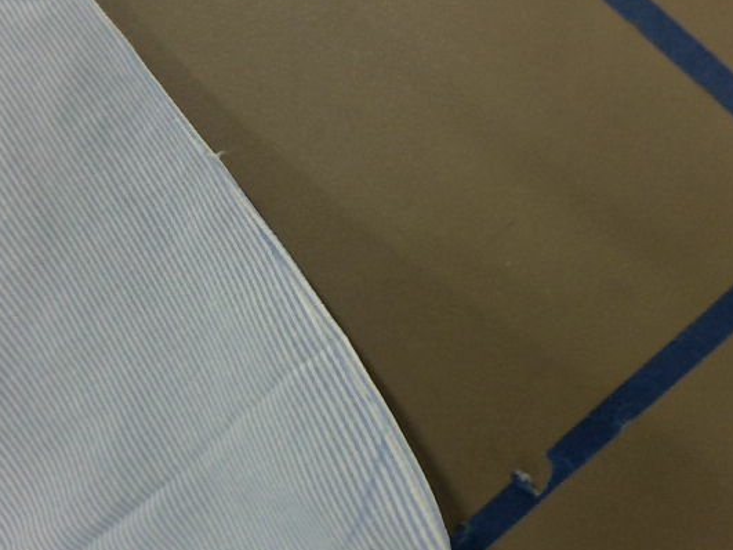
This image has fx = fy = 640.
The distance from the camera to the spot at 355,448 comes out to 20.9 cm.
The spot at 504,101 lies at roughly 21.4 cm from the camera.
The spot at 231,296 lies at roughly 22.7 cm from the camera.
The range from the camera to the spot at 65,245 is 24.4 cm.
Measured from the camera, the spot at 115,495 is 22.4 cm away.
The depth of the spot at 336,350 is 21.5 cm.
